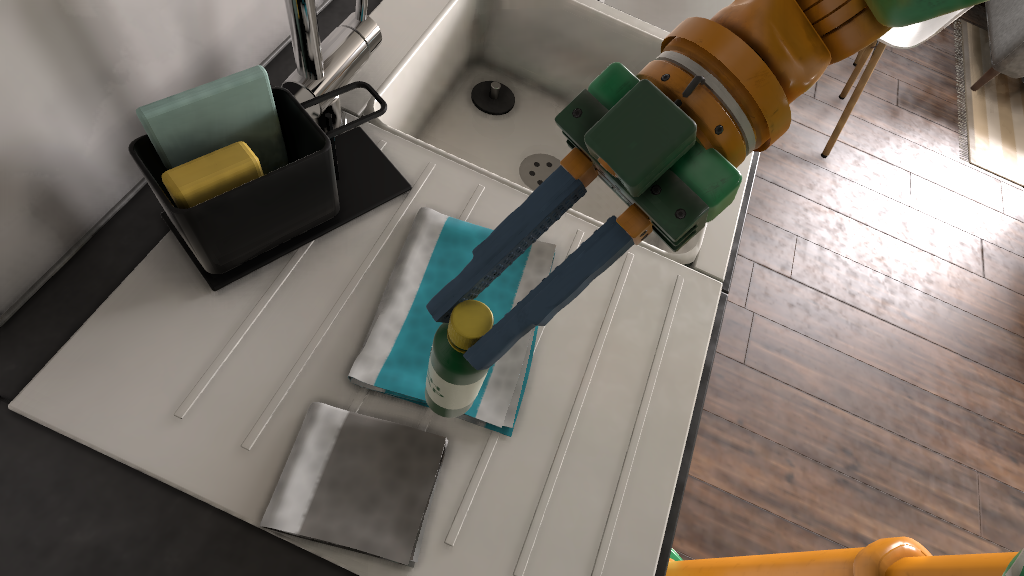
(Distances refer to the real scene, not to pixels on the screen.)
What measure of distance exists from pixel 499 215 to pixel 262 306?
252 millimetres

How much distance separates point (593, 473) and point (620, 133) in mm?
345

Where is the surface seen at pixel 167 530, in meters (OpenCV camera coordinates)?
(-0.258, 0.181, 0.414)

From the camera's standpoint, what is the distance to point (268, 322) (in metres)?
0.494

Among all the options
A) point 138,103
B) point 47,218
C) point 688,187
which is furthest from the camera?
point 138,103

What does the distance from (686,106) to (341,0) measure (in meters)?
0.639

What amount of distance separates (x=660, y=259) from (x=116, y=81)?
1.760 feet

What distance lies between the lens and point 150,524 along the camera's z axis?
0.413 meters

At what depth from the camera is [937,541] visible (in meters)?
1.501

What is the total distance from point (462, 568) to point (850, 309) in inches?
71.24

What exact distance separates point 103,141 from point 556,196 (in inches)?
17.28

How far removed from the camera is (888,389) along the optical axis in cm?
170.1

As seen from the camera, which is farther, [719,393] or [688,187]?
[719,393]

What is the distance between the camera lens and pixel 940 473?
159.9 cm

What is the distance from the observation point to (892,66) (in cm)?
253.2

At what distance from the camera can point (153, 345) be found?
0.466 meters

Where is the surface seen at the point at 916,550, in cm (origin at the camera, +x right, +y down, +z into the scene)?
(43.6, 28.3, 59.6)

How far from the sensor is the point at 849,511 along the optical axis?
149.3 cm

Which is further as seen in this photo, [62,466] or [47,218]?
[47,218]

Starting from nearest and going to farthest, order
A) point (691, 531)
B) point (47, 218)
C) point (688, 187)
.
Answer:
point (688, 187) → point (47, 218) → point (691, 531)

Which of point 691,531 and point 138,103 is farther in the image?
point 691,531

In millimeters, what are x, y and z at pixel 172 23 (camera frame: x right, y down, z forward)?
(-303, -236, 494)

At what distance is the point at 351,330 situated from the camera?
0.505 meters
